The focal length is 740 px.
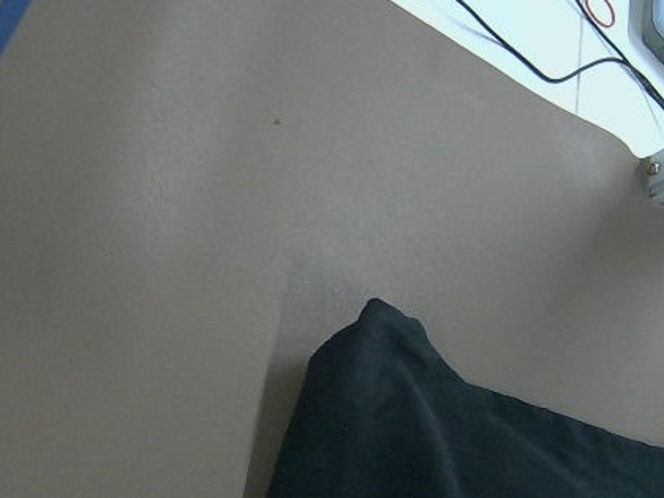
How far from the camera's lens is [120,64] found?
0.32m

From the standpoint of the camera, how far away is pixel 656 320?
1.456 ft

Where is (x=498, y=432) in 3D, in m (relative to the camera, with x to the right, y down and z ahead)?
(0.078, 0.086, 0.340)

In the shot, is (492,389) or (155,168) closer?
(155,168)

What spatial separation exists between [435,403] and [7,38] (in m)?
0.23

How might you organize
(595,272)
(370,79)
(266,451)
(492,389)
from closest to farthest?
(266,451)
(492,389)
(370,79)
(595,272)

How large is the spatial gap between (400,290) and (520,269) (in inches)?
3.28

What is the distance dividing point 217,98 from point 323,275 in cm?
9.4

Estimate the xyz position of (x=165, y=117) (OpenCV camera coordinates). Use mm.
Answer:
(-72, -57, 324)

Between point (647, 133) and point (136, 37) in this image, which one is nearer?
point (136, 37)

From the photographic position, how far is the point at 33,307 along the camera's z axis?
0.878 feet

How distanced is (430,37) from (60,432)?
299 millimetres

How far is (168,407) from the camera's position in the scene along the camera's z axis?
279mm

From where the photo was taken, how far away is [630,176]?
480 millimetres

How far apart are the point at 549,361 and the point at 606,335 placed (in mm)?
51

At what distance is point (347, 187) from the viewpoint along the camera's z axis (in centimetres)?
36.2

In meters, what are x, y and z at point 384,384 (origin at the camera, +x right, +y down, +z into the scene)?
(0.022, 0.057, 0.303)

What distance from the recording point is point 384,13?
0.42 meters

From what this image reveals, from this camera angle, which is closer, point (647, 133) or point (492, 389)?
point (492, 389)

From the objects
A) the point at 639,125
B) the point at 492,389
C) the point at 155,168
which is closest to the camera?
the point at 155,168

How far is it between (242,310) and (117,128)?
0.301 feet

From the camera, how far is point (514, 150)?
0.43 metres

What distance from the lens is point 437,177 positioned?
395 millimetres
